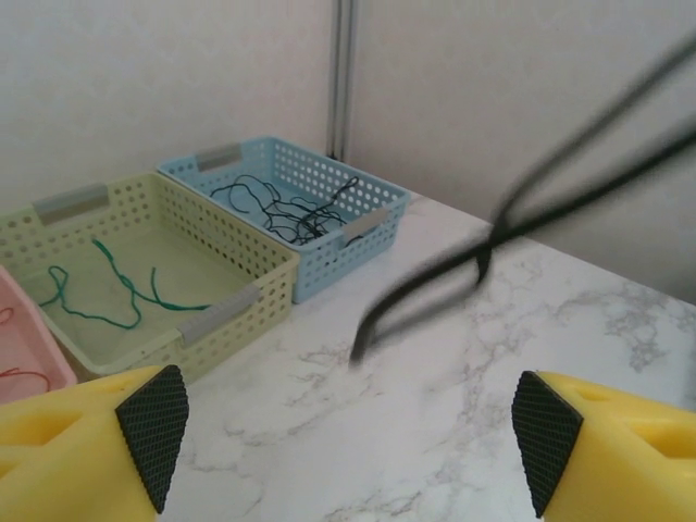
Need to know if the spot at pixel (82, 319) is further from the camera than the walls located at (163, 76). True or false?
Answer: False
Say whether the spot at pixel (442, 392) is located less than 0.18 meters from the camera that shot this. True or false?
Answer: False
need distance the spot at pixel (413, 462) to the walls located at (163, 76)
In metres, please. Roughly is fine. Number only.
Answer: 0.55
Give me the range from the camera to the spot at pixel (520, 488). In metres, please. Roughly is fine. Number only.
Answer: 0.33
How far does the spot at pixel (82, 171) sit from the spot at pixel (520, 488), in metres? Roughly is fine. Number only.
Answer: 0.59
